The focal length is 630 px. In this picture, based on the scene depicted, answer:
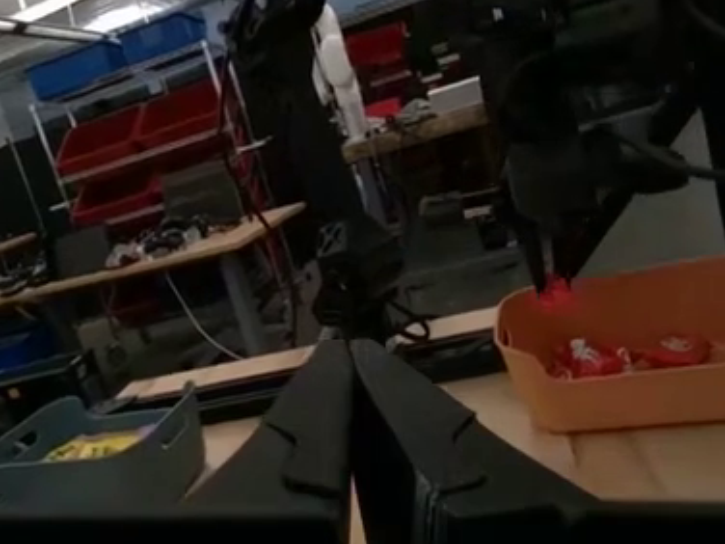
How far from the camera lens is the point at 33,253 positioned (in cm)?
335.3

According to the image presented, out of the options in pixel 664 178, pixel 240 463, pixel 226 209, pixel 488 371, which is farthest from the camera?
pixel 226 209

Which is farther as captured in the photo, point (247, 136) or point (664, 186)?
point (247, 136)

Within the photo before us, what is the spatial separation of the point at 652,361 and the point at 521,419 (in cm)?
11.4

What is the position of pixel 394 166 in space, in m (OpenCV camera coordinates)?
(0.136, -0.482, 2.894)

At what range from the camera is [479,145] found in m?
3.042

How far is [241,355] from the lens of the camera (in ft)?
10.052

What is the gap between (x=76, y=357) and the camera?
7.774 ft

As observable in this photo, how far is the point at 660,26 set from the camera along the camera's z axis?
40.1cm

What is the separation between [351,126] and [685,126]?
2.000 metres

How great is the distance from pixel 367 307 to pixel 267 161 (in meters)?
2.939

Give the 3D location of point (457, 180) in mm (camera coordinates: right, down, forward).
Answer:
(449, -444, 3090)

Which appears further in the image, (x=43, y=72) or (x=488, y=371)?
(x=43, y=72)

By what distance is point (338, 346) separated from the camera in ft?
0.336

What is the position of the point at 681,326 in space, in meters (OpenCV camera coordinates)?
(0.269, 0.046, 0.570)

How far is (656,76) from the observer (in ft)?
1.375

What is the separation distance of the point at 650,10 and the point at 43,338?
320.7cm

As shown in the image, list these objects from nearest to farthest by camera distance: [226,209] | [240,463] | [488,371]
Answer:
[240,463], [488,371], [226,209]

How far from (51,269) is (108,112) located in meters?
1.085

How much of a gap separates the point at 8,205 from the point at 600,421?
13.763ft

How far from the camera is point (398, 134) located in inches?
98.46

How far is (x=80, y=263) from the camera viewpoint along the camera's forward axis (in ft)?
9.167

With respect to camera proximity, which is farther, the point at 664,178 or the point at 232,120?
the point at 232,120
